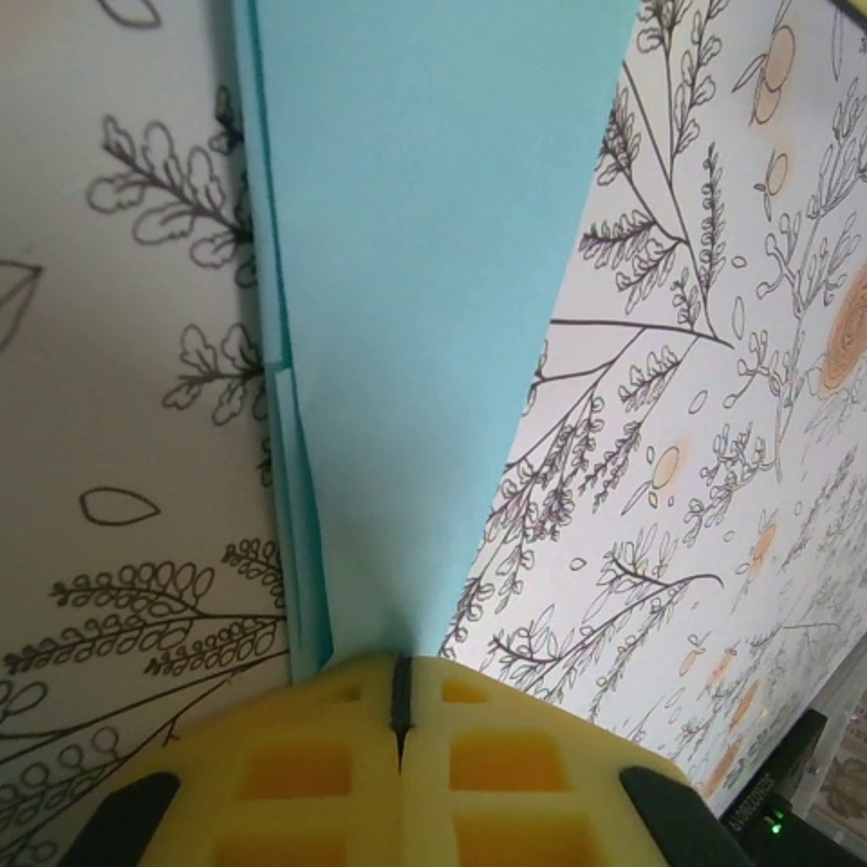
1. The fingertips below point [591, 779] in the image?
no
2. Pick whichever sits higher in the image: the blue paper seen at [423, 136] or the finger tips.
the blue paper seen at [423, 136]
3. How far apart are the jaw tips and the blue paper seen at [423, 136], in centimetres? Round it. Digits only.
7
